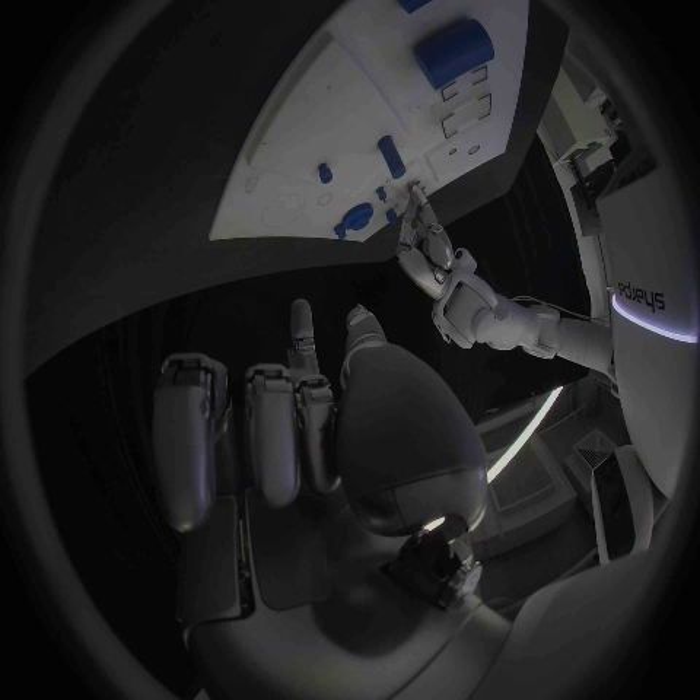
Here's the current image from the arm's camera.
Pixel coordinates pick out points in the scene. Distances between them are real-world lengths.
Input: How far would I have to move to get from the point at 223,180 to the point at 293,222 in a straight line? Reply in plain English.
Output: ~13.1 centimeters
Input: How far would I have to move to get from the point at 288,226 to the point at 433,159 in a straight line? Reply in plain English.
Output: ~23.8 centimeters
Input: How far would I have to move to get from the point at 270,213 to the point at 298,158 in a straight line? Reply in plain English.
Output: ~9.1 centimeters
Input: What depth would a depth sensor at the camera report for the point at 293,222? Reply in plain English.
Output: Close to 26.5 centimeters.
